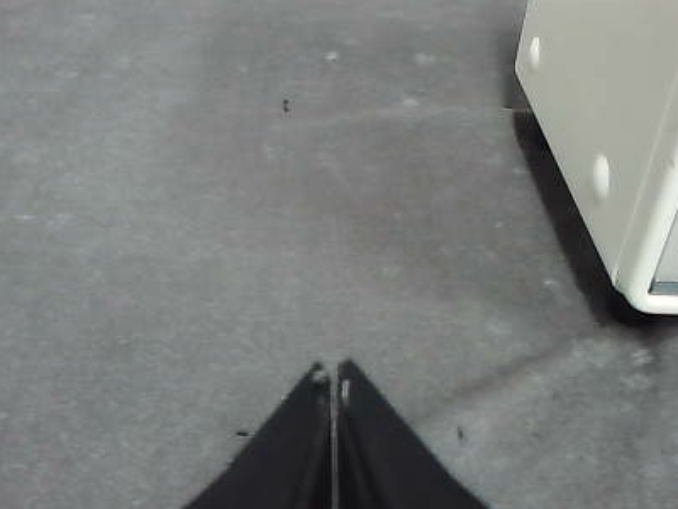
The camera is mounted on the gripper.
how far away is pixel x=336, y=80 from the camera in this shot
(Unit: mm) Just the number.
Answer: 482
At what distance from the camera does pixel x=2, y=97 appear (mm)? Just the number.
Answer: 439
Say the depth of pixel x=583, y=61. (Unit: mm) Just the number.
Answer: 322
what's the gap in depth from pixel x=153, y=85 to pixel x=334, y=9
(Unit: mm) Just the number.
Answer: 124
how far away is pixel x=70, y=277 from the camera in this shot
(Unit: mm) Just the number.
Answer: 317
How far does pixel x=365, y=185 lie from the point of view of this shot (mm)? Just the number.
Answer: 384
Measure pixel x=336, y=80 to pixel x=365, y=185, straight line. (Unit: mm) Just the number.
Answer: 125
